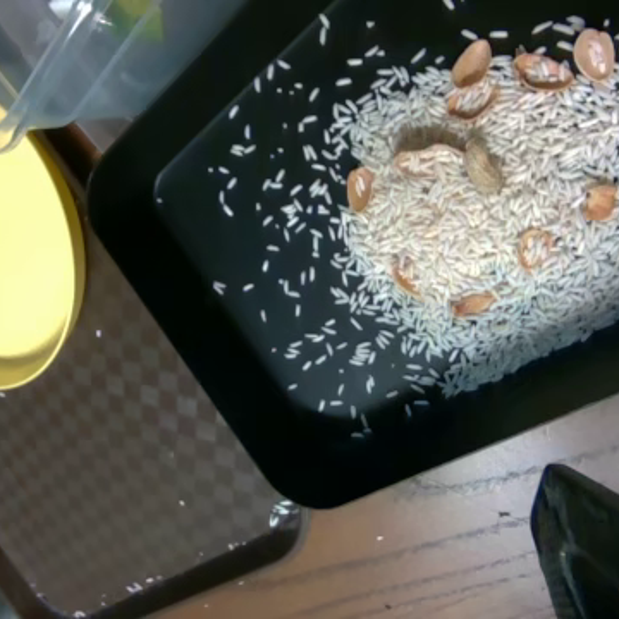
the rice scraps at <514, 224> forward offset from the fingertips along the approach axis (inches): 5.5
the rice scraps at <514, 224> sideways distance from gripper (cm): right by 10.2
